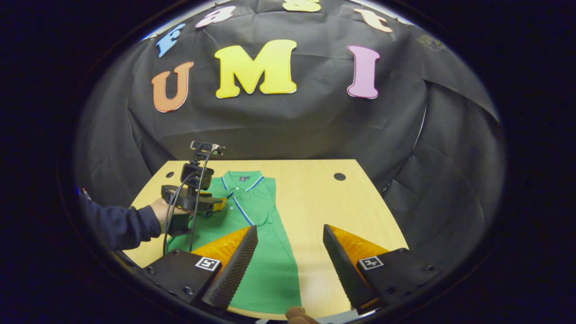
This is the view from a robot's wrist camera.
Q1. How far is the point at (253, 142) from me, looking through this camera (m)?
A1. About 0.657 m

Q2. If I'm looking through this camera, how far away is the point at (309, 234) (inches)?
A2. About 14.3 in

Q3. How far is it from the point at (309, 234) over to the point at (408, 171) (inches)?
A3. About 30.8 in

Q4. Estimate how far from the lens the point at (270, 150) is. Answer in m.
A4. About 0.690 m

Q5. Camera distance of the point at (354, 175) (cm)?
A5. About 60.9 cm

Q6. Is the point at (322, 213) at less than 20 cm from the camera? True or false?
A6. False

